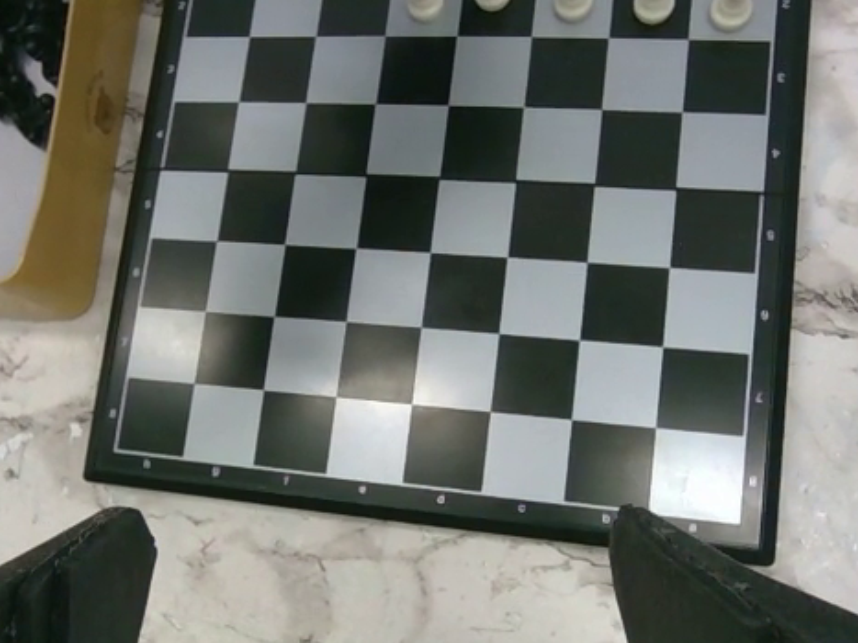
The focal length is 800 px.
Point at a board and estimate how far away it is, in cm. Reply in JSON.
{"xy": [451, 318], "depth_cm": 32.4}
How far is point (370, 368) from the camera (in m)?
0.328
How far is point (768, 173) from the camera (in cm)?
30.9
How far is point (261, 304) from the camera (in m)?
0.340
